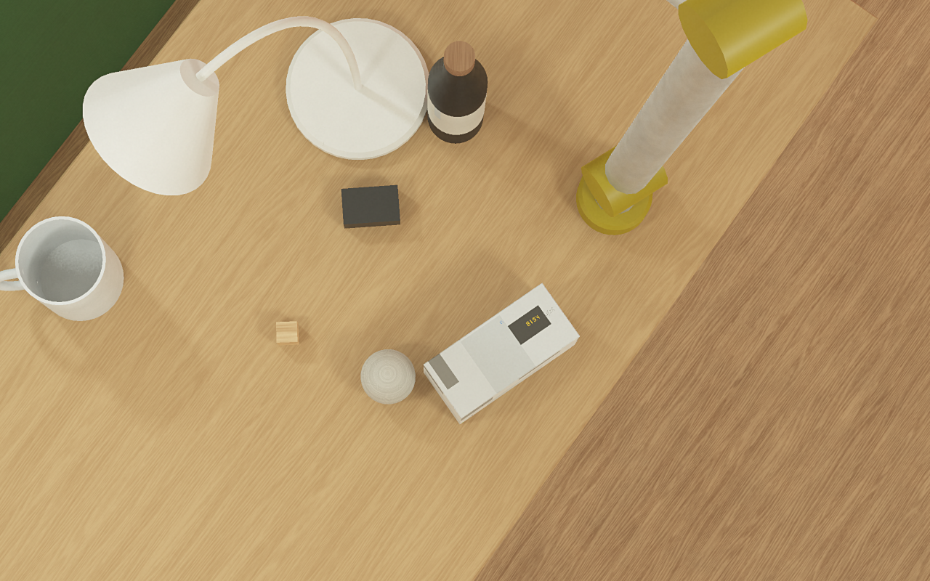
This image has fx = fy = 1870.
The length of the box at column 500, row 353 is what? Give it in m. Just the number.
0.15
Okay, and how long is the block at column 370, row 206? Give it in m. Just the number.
0.06
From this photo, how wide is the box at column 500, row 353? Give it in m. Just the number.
0.07
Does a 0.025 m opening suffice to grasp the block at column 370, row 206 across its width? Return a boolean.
False
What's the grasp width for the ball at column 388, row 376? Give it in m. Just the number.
0.05
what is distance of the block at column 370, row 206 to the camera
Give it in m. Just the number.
1.96
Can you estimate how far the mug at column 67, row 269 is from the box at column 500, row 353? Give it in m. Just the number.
0.47
